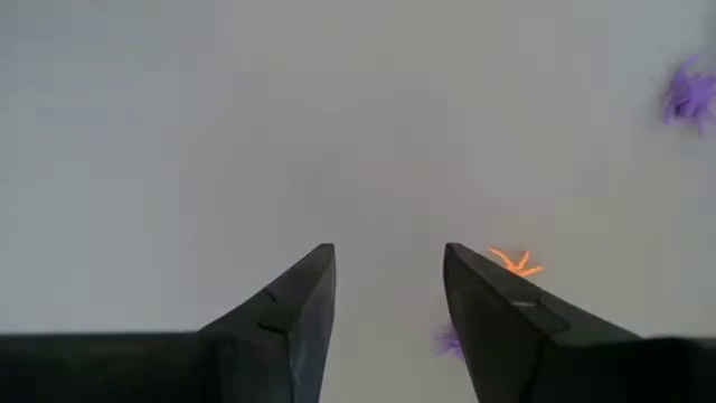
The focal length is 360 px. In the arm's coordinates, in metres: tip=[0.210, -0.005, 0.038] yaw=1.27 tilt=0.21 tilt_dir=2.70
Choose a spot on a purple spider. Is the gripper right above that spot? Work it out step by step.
Purple spider: pixel (691, 94)
Where the gripper would land: (379, 226)
Offset right in the picture ≈ 0.137 m
Offset up in the picture ≈ 0.057 m
Picture right, in the arm's axes = (cos(yaw), sin(yaw)) = (cos(1.27), sin(1.27)) = (0.296, 0.955)
Picture up, in the arm's axes = (-sin(yaw), cos(yaw)) = (-0.955, 0.296)
Move = offset right · picture right + offset up · picture up = 0.137 · (0.296, 0.955) + 0.057 · (-0.955, 0.296) = (-0.014, 0.148) m
New position = tip + move = (0.210, -0.005) + (-0.014, 0.148) = (0.196, 0.143) m
Length of the move = √((-0.014)² + 0.148²) = 0.149 m
Lined up (within 0.02 m)? 0.149 ≥ 0.02, so no
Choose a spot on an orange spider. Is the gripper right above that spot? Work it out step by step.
Orange spider: pixel (520, 264)
Where the gripper would land: (379, 226)
Offset right in the picture ≈ 0.064 m
Offset up in the picture ≈ -0.018 m
Picture right, in the arm's axes = (cos(yaw), sin(yaw)) = (cos(1.27), sin(1.27)) = (0.296, 0.955)
Picture up, in the arm's axes = (-sin(yaw), cos(yaw)) = (-0.955, 0.296)
Move = offset right · picture right + offset up · picture up = 0.064 · (0.296, 0.955) + (-0.018) · (-0.955, 0.296) = (0.036, 0.056) m
New position = tip + move = (0.210, -0.005) + (0.036, 0.056) = (0.246, 0.051) m
Length of the move = √(0.036² + 0.056²) = 0.067 m
Lined up (within 0.02 m)? 0.067 ≥ 0.02, so no
